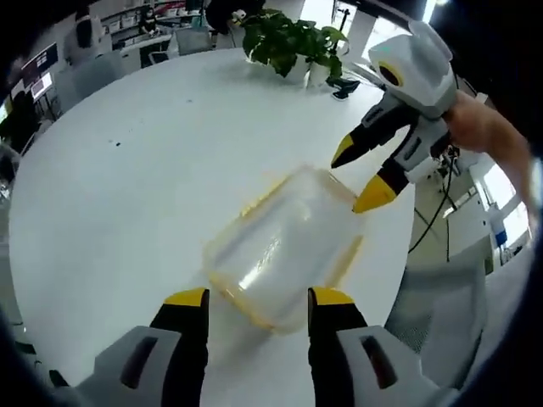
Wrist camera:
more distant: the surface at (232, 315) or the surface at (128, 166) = surface at (128, 166)
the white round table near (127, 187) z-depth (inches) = 8.8
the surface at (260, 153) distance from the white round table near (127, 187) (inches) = 9.3
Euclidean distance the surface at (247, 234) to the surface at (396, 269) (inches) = 10.3
